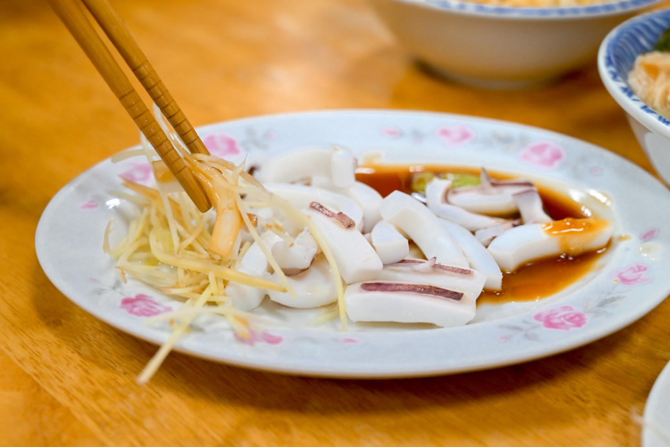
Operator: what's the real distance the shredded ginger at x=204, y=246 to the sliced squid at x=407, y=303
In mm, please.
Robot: 92 mm
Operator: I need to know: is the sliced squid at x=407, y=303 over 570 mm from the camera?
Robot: no
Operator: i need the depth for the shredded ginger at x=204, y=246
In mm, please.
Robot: 379 mm
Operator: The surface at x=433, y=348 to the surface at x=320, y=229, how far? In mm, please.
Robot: 75 mm
